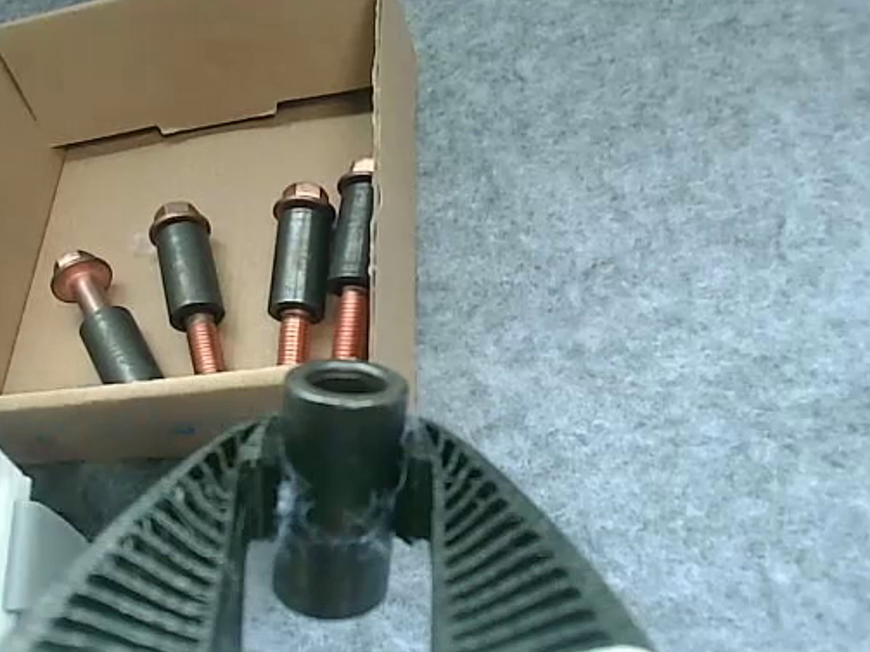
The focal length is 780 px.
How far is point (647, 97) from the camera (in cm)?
25.7
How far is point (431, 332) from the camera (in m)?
0.24
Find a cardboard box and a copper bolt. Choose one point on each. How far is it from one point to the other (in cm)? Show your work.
Cardboard box: pixel (213, 89), depth ≈ 29.1 cm
Copper bolt: pixel (82, 274), depth ≈ 26.9 cm
Gap in the image plane ≈ 8.0 cm
Depth gap = 29.1 - 26.9 = 2.2 cm
Distance = sqrt(gap in the image plane^2 + depth gap^2) = sqrt(8.0^2 + 2.2^2) = 8.3 cm
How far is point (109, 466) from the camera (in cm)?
25.0
